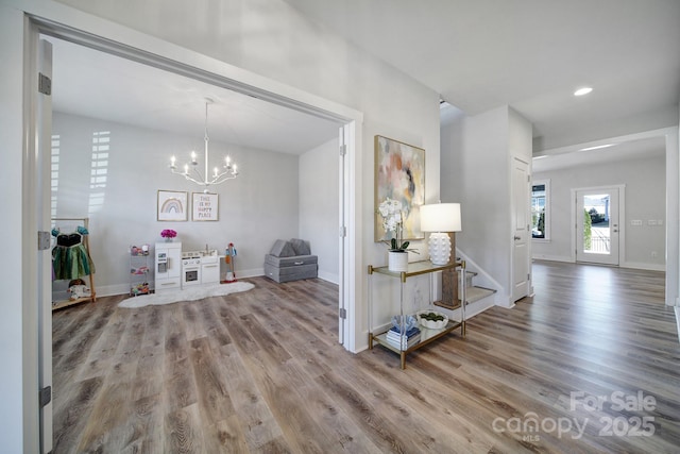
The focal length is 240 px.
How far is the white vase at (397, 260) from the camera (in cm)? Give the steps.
Endpoints: (398, 251), (398, 272)
Physical size ≈ 18.4 cm
Apparent size = 272 - 251 = 21 px
Distance from the camera = focal length · physical size / apparent size = 240 · 18.4 / 21 = 210.3 cm
